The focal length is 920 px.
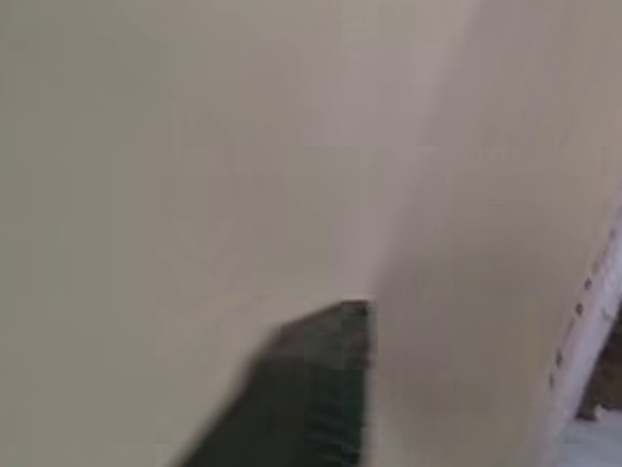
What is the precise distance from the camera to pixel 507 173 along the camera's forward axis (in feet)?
0.360

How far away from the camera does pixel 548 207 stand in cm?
10.7

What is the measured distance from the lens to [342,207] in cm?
11.7

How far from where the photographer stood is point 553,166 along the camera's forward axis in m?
0.108

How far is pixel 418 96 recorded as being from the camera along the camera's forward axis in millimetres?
115

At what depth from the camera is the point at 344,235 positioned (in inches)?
4.58

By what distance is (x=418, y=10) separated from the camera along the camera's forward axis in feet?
0.380

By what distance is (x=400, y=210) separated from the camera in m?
0.114

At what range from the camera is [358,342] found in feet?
0.290
